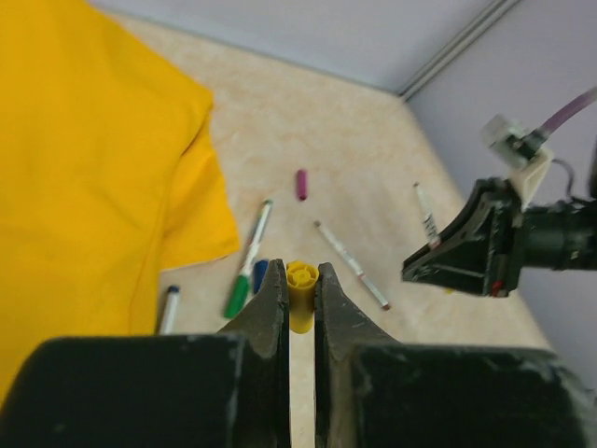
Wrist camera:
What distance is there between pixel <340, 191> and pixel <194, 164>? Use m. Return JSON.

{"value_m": 0.222}

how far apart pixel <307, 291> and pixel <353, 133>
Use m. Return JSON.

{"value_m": 0.534}

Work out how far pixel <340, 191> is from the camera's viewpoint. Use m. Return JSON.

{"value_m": 0.502}

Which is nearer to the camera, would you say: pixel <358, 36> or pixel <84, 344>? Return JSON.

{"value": "pixel <84, 344>"}

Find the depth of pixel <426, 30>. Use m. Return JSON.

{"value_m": 0.717}

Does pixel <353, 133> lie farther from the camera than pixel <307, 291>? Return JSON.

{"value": true}

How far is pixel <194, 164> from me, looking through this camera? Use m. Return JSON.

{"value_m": 0.341}

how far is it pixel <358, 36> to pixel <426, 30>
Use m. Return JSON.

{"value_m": 0.166}

